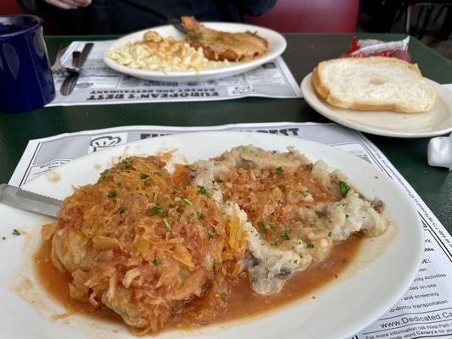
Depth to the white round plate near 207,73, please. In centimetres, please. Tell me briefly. 83.1 cm from the camera.
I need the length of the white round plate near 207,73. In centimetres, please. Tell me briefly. Around 26.0 cm, longest side.
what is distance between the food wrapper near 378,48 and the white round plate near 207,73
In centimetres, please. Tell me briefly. roughly 27.1 cm
